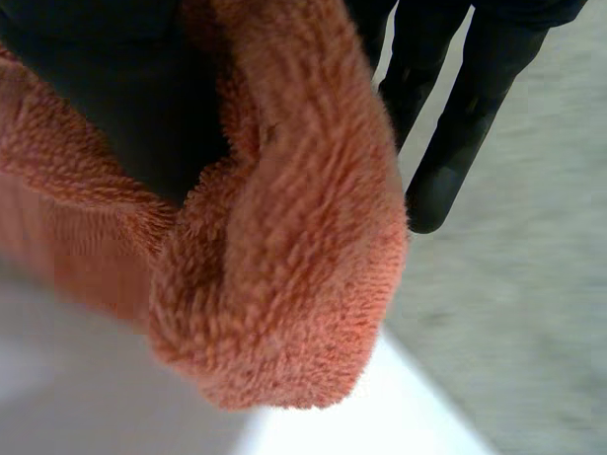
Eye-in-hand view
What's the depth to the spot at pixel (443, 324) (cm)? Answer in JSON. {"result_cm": 58}
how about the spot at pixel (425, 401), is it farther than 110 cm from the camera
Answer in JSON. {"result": false}
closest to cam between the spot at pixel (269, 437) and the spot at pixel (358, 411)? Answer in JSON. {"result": "spot at pixel (269, 437)"}
